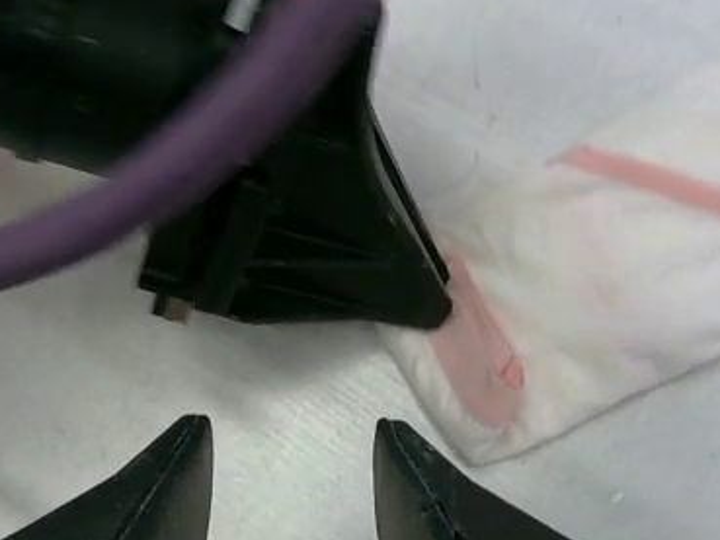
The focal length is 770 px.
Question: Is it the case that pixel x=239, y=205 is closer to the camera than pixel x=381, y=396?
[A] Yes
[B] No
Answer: A

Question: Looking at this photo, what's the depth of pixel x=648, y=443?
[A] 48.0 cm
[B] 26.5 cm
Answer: B

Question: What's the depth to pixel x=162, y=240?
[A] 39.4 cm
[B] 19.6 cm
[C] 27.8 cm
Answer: B

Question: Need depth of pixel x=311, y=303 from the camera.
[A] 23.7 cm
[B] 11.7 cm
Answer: A

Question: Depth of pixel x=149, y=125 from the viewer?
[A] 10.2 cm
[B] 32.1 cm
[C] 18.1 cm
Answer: C

